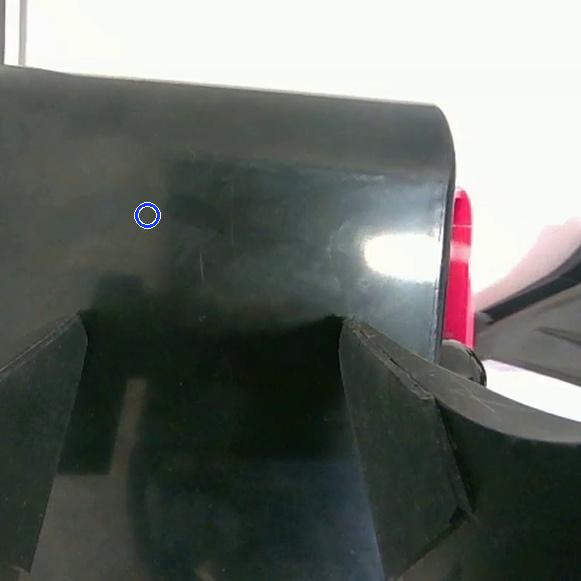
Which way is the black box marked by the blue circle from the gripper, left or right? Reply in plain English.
Left, as far as I can tell.
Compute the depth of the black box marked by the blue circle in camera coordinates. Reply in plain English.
14.8 cm, roughly.
